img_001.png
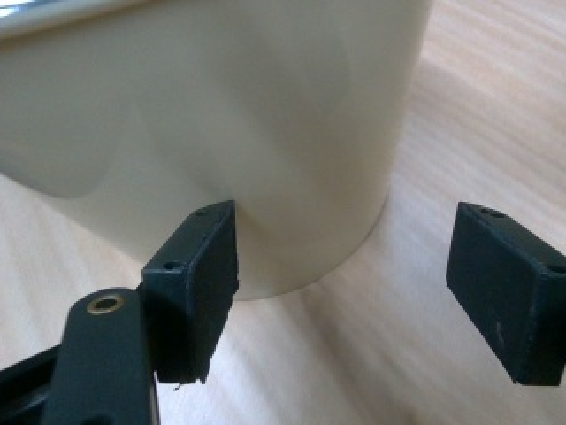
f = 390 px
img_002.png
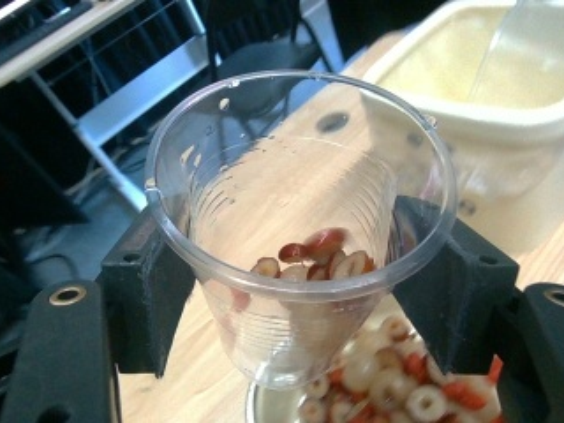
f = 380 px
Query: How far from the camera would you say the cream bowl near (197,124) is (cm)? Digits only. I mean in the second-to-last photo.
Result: 9.5
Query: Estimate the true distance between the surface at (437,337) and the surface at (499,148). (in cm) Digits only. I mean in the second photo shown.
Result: 21.7
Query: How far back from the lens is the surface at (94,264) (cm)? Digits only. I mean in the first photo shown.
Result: 19.1
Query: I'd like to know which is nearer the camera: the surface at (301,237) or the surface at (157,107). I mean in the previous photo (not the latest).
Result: surface at (157,107)
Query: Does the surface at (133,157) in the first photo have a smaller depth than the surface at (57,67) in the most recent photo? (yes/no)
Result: yes
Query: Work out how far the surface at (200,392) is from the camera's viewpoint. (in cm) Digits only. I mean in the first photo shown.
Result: 15.1
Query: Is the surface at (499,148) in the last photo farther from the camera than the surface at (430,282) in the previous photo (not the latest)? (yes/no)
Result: yes
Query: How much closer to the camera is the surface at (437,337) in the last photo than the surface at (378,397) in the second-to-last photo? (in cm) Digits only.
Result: 5.2
